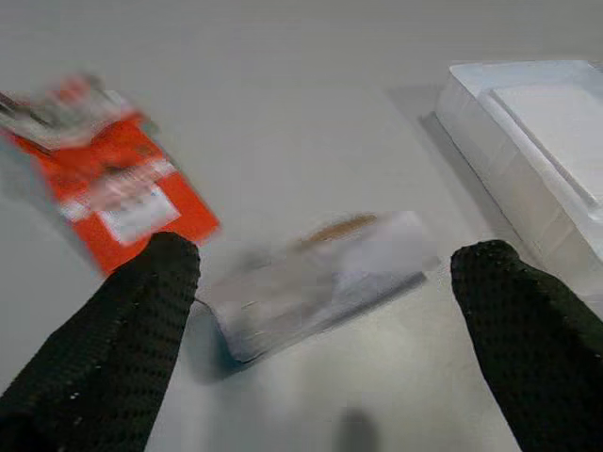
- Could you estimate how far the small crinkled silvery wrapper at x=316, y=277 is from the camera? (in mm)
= 153
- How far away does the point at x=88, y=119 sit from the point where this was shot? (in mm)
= 201
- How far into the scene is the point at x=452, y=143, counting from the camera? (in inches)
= 9.2
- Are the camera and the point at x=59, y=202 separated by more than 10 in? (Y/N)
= N.
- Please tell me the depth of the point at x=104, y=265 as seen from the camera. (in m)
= 0.157
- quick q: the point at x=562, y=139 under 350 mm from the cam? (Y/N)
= Y.
